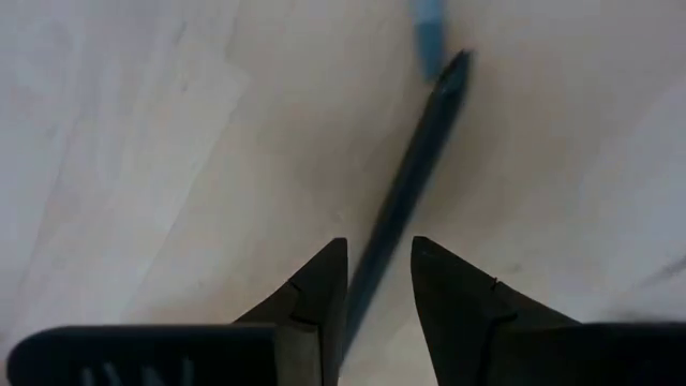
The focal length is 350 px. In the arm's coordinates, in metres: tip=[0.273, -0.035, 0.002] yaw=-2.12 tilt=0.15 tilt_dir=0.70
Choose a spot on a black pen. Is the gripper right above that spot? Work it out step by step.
Black pen: pixel (413, 161)
Going straight down, the gripper lands at: (381, 227)
Offset right in the image ≈ 0.010 m
Offset up in the image ≈ 0.026 m
Image right, in the arm's axes = (cos(yaw), sin(yaw)) = (cos(-2.12), sin(-2.12)) = (-0.522, -0.853)
Image up, in the arm's axes = (-sin(yaw), cos(yaw)) = (0.853, -0.522)
Move = offset right * image right + offset up * image up = 0.010 * (-0.522, -0.853) + 0.026 * (0.853, -0.522) = (0.017, -0.022) m
Target = tip + move = (0.273, -0.035) + (0.017, -0.022) = (0.290, -0.057) m
Length of the move = sqrt(0.017^2 + (-0.022)^2) = 0.028 m
Lined up (within 0.02 m)? 0.028 >= 0.02, so no
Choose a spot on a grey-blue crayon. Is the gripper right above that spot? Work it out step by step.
Grey-blue crayon: pixel (428, 33)
Going straight down, the gripper lands at: (381, 227)
Offset right in the image ≈ 0.013 m
Offset up in the image ≈ 0.068 m
Image right, in the arm's axes = (cos(yaw), sin(yaw)) = (cos(-2.12), sin(-2.12)) = (-0.522, -0.853)
Image up, in the arm's axes = (-sin(yaw), cos(yaw)) = (0.853, -0.522)
Move = offset right * image right + offset up * image up = 0.013 * (-0.522, -0.853) + 0.068 * (0.853, -0.522) = (0.051, -0.047) m
Target = tip + move = (0.273, -0.035) + (0.051, -0.047) = (0.324, -0.082) m
Length of the move = sqrt(0.051^2 + (-0.047)^2) = 0.069 m
Lined up (within 0.02 m)? 0.069 >= 0.02, so no
